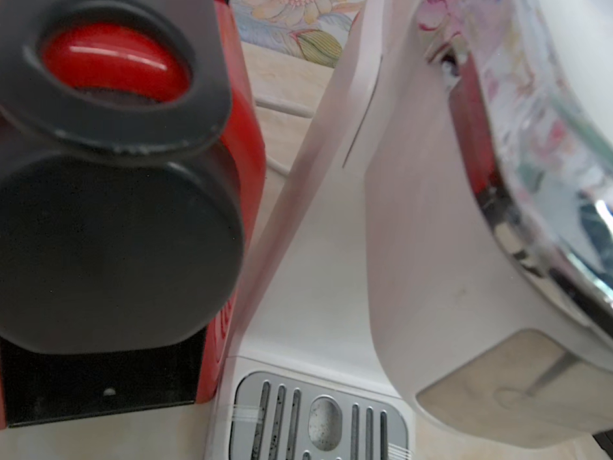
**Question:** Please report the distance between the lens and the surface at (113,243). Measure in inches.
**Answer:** It's about 3.9 inches away.

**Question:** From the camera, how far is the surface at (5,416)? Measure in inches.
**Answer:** Roughly 7.9 inches.

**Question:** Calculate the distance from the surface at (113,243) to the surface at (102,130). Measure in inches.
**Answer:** My estimate is 1.3 inches.

